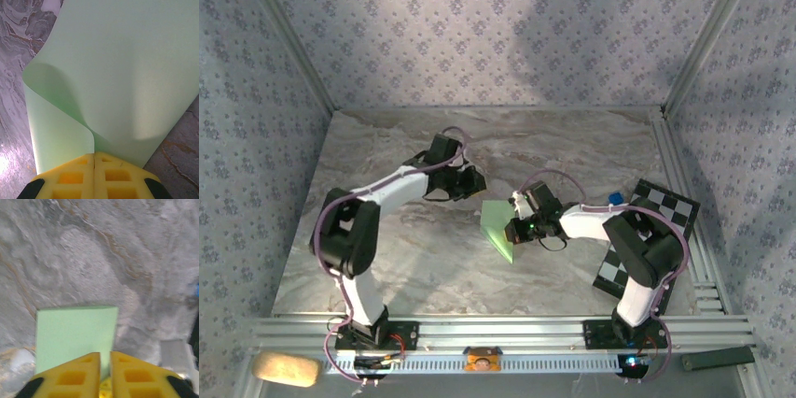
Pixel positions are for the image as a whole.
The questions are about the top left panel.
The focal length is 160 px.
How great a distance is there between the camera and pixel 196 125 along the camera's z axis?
7.2cm

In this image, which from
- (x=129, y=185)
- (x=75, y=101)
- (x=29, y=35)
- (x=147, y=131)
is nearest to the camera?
(x=129, y=185)

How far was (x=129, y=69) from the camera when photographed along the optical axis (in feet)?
0.276

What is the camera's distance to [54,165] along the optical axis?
10.8cm

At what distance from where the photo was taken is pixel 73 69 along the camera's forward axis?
0.338 ft

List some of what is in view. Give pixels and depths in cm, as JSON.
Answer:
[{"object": "sheet", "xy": [133, 70], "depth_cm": 8.3}]

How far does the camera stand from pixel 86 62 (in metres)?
0.098

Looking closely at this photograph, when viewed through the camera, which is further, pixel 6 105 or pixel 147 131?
pixel 6 105

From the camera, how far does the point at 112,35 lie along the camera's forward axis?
89 millimetres

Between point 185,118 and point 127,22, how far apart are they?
2.17 inches

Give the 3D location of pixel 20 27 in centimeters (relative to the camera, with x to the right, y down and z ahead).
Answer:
(-6.6, -6.1, 13.2)

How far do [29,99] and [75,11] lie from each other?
0.240ft

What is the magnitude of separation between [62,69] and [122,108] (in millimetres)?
50

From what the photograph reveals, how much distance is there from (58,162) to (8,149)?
68 millimetres

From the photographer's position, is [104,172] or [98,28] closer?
[104,172]

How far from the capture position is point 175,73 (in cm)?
7.4

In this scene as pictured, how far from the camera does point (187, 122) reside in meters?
0.073

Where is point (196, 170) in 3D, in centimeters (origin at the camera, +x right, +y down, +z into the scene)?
(4.2, 3.1, 7.2)
